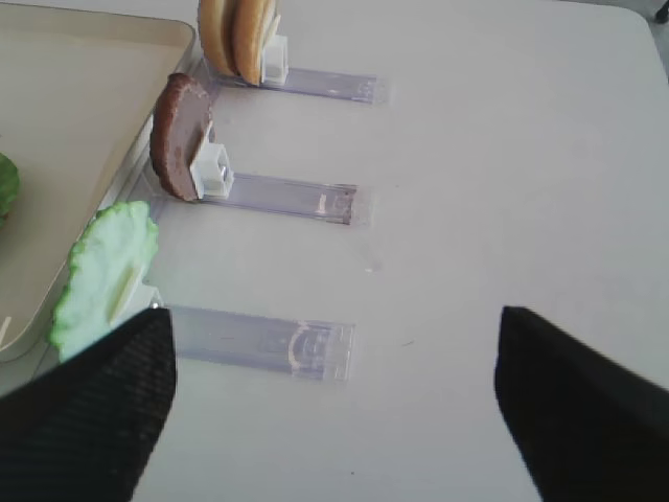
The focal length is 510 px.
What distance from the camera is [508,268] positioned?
0.380 metres

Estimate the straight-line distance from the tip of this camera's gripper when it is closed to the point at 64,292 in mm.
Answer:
177

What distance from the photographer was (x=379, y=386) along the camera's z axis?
32.4 centimetres

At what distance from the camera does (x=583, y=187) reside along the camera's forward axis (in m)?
0.429

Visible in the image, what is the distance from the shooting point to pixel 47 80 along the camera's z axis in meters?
0.491

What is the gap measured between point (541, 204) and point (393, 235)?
128 mm

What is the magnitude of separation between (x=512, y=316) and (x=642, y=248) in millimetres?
342

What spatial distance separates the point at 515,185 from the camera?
0.429 meters

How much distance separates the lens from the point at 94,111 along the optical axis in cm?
46.7

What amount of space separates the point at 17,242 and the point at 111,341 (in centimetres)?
34.1

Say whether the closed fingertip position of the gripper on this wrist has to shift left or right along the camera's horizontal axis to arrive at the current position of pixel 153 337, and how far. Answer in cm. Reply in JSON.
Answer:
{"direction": "left", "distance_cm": 3.8}

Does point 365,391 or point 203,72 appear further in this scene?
point 203,72

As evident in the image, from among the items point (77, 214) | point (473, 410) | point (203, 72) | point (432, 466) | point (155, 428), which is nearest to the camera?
point (155, 428)

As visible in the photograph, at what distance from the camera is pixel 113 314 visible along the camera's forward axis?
0.952 ft

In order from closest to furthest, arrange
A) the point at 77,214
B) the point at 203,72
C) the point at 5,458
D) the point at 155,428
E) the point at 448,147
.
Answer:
1. the point at 5,458
2. the point at 155,428
3. the point at 77,214
4. the point at 448,147
5. the point at 203,72

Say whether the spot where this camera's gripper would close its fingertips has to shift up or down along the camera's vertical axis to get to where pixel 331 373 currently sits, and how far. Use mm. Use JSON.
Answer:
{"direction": "down", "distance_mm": 64}

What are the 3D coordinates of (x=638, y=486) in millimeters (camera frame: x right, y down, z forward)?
(41, 34, 70)

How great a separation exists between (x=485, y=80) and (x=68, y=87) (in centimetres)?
40.3

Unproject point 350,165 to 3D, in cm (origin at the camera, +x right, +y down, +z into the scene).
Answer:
(1.1, -5.9, 43.8)

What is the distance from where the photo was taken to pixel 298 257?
1.252 feet

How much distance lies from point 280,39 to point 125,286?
0.284m

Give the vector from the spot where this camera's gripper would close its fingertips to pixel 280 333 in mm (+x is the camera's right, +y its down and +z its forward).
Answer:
(-38, 41, 222)

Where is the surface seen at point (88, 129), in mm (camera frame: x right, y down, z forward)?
(-219, -93, 453)

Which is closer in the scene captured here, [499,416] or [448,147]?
[499,416]

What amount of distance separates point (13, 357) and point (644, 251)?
1.469 ft

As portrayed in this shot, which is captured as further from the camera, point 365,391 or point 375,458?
point 365,391

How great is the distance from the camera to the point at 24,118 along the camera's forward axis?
459mm
